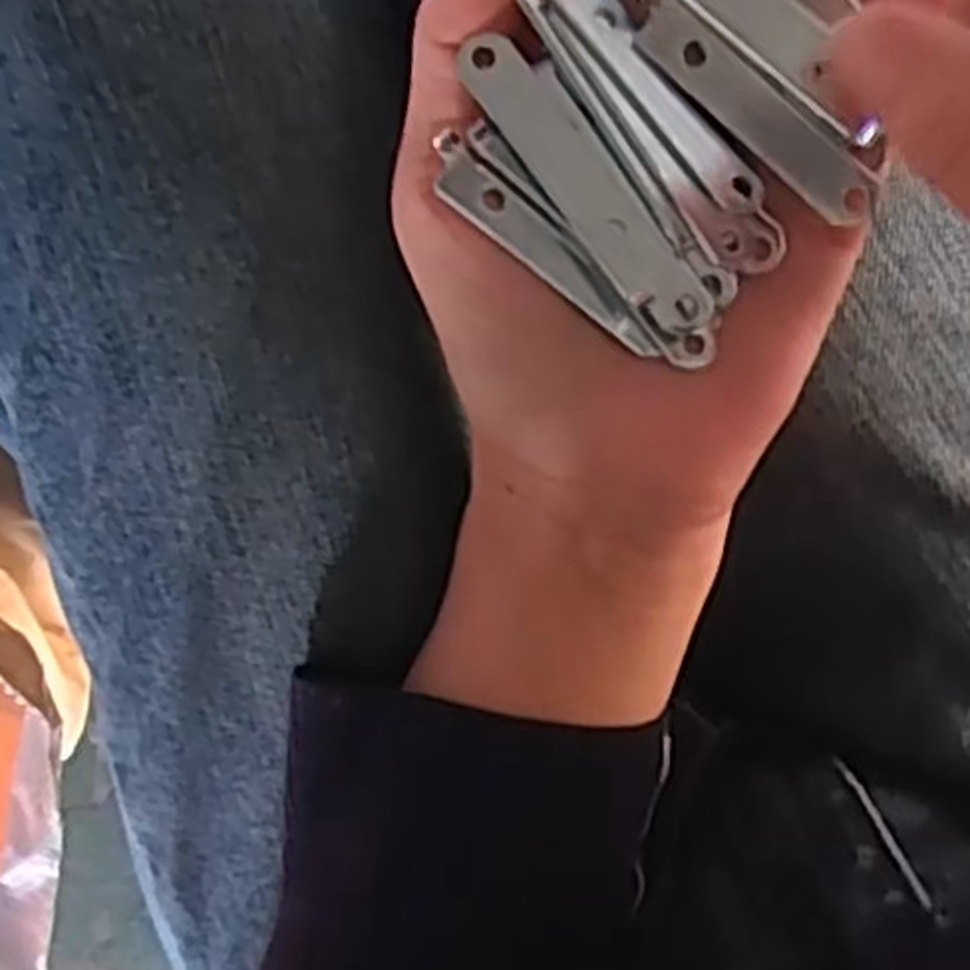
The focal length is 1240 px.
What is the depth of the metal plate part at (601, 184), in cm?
21.2
